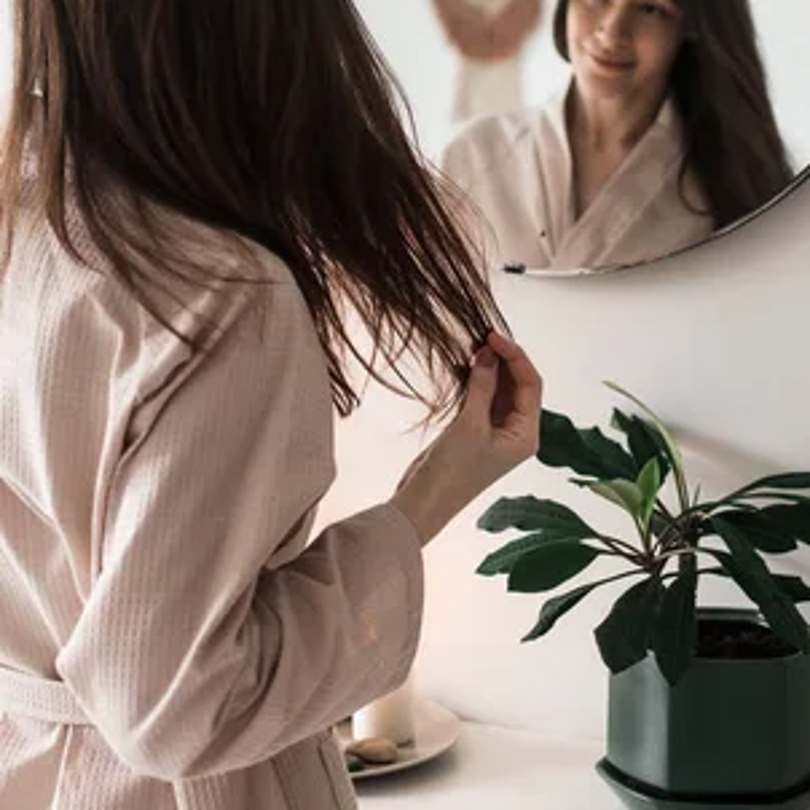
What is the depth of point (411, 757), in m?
1.863
